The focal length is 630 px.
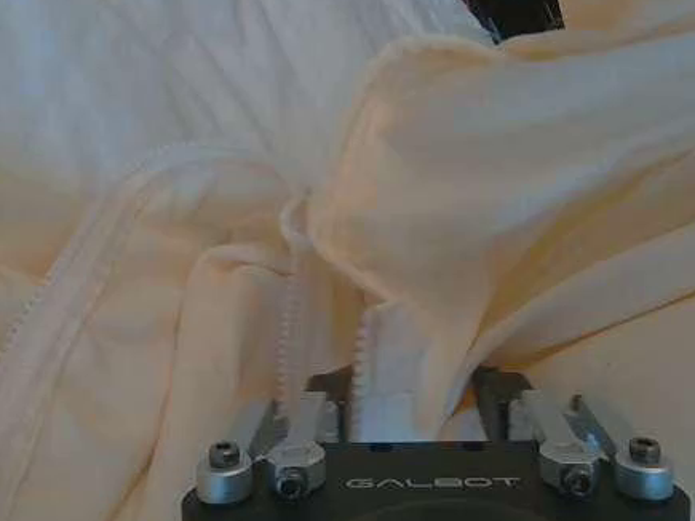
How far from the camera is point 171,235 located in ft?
0.89

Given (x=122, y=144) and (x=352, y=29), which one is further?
(x=352, y=29)

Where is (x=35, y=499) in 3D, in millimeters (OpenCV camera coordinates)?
(-84, 64, 175)

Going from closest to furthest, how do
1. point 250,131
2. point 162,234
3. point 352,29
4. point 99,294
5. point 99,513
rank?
point 99,513 < point 99,294 < point 162,234 < point 250,131 < point 352,29

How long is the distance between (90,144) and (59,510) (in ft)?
0.47

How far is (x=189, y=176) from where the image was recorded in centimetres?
30.5

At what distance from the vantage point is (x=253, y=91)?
40.8cm

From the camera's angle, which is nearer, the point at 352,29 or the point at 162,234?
the point at 162,234

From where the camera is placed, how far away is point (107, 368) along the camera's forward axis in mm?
213

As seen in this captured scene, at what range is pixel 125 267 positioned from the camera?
24.1 centimetres

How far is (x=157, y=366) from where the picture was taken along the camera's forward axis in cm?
23.0

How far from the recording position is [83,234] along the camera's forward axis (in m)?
0.23

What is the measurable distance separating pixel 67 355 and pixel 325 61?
1.296 feet

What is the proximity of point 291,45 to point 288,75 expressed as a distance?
4.0 centimetres

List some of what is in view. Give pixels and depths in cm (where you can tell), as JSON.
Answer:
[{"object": "zipper", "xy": [43, 333], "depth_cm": 20.0}, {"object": "clothes", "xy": [537, 205]}]

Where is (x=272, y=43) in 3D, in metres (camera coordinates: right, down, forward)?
(-0.055, -0.160, 0.463)

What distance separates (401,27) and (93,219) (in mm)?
767

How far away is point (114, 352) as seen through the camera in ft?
0.72
